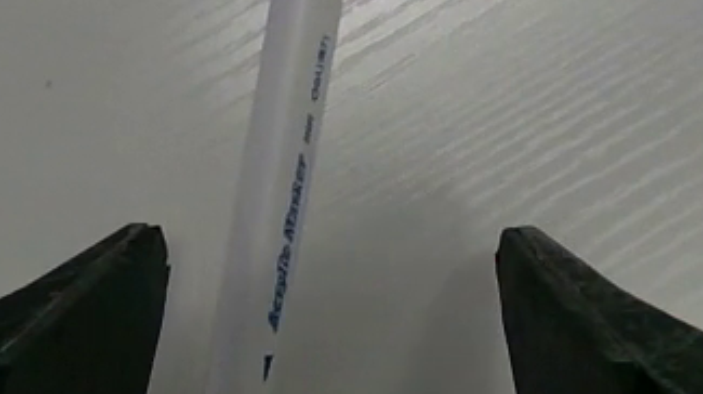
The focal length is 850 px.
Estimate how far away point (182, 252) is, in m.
0.160
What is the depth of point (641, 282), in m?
0.162
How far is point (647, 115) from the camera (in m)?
0.163
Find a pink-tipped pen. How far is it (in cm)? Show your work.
Position in the image: (273, 245)
Edge pixels: (222, 263), (291, 275)
Apparent size = sqrt((291 - 222)**2 + (275 - 263)**2) = 70 px
True size ~ 1.3 cm
Distance = focal length * true size / apparent size = 850 * 1.3 / 70 = 15.8 cm
